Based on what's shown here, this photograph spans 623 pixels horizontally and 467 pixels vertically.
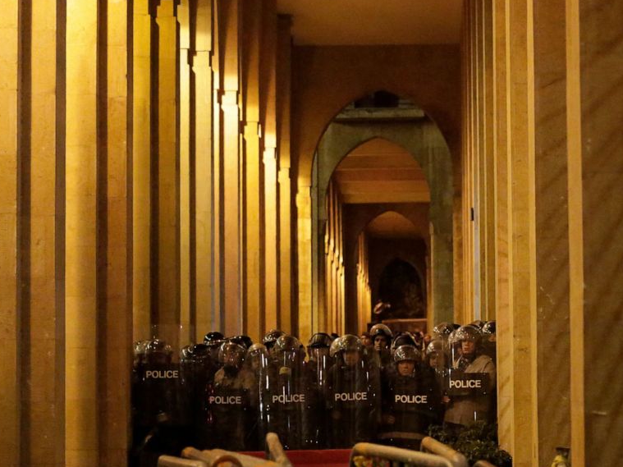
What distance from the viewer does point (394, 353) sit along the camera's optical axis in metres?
14.2

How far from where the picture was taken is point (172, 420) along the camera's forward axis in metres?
14.8

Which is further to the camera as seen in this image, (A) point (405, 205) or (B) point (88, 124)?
(A) point (405, 205)

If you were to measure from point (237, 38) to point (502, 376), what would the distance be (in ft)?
40.3

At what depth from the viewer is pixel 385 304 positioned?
70427 mm

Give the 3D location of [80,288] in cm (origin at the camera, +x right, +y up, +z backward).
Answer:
(-242, -57, -1432)

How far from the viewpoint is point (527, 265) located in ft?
38.7

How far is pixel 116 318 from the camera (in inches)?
576

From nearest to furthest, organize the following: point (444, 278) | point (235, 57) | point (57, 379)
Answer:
point (57, 379), point (235, 57), point (444, 278)

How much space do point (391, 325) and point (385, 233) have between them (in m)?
4.77

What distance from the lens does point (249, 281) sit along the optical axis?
26.5 metres

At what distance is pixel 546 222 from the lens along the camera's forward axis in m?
10.1

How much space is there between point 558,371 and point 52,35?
5.29 metres

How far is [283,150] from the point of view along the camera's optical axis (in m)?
31.9

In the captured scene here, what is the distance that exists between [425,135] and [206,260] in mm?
19800

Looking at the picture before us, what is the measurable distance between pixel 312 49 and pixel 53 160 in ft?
72.2

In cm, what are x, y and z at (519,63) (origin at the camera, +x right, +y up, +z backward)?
(189, 154, -1231)

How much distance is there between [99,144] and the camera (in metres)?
14.5

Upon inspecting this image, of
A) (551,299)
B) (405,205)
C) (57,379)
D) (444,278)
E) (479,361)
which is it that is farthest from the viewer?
(405,205)

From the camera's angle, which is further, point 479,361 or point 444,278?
point 444,278

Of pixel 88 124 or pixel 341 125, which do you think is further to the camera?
pixel 341 125

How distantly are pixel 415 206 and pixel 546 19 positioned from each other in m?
48.4

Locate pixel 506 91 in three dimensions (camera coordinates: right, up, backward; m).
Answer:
(1.94, 1.41, -13.52)
